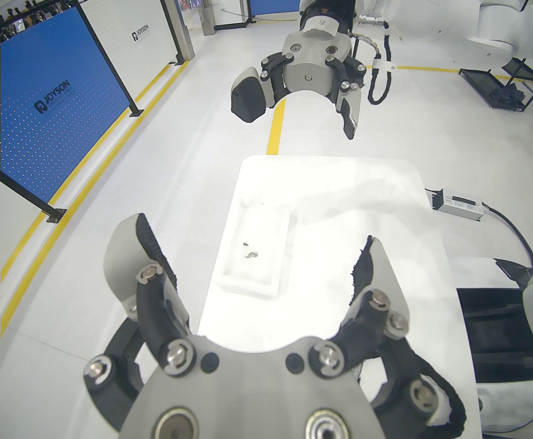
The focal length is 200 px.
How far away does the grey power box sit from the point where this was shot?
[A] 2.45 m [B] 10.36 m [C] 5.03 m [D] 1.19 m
D
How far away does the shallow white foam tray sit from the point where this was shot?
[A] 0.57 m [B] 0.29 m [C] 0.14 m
A
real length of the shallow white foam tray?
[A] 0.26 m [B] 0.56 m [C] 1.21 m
A
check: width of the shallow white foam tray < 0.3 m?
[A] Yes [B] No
A
